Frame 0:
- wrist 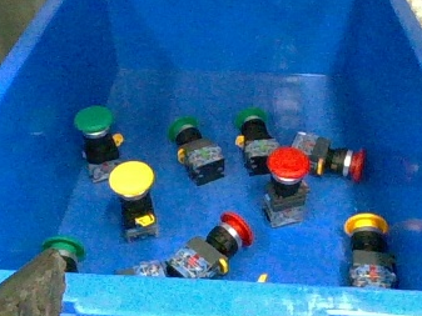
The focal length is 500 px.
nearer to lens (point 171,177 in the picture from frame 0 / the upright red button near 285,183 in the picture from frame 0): The upright red button near 285,183 in the picture from frame 0.
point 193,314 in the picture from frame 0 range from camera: 24.2 centimeters.
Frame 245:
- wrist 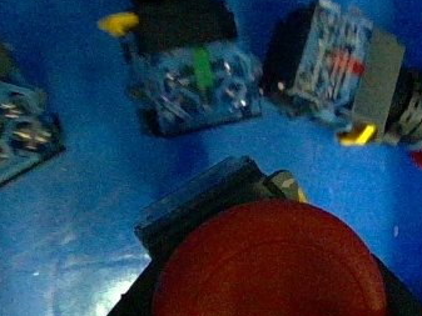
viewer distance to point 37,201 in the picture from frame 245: 15.4 centimeters.
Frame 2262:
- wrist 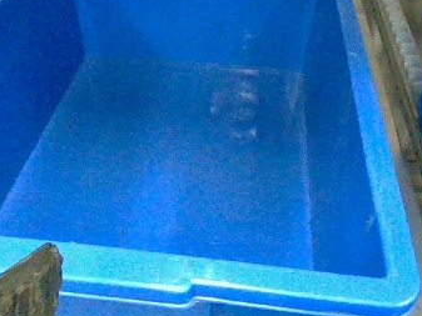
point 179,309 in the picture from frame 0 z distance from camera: 24.4 centimeters.
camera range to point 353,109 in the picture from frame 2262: 39.6 centimeters.
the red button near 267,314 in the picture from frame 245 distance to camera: 7.6 centimeters.
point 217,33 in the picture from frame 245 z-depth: 14.1 centimeters.
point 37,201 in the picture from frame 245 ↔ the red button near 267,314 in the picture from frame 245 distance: 10.0 centimeters.
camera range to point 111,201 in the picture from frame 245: 16.2 centimeters.
